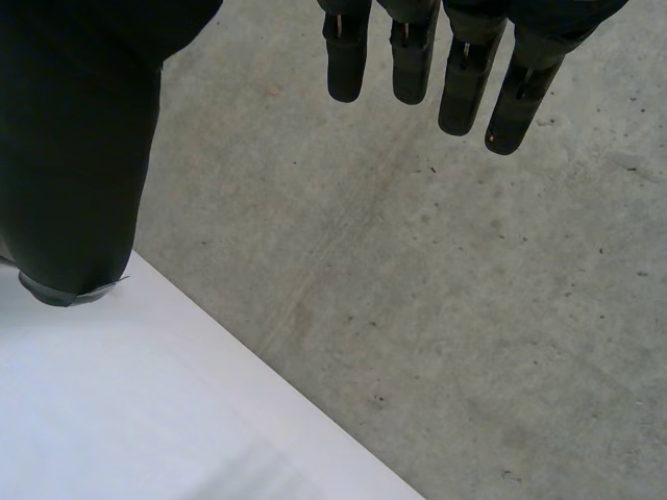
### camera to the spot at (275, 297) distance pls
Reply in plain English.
Around 717 mm.

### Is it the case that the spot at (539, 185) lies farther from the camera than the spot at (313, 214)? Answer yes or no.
no

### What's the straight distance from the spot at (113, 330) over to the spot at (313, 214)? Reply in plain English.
About 351 mm.

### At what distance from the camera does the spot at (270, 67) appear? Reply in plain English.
That's 759 mm.

